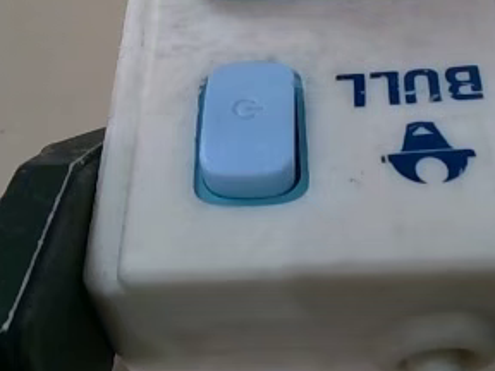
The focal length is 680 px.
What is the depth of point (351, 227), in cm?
7.0
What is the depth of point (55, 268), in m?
0.064
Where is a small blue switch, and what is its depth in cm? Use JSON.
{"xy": [250, 103], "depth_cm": 7.8}
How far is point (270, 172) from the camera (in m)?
0.072
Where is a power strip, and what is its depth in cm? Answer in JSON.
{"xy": [440, 229], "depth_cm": 6.9}
